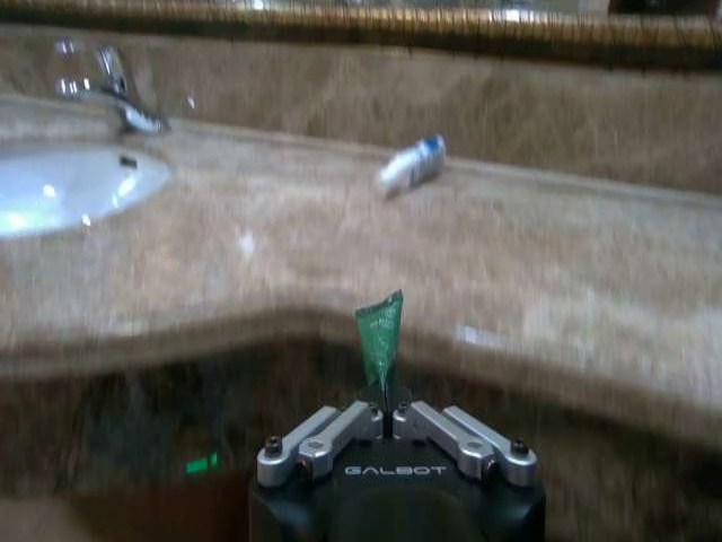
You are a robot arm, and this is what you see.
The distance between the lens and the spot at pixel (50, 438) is 389 mm.
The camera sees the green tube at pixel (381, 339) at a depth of 230 mm.
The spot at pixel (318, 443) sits 132 mm from the camera.
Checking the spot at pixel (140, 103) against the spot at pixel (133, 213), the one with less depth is the spot at pixel (133, 213).
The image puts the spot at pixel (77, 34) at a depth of 827 mm.
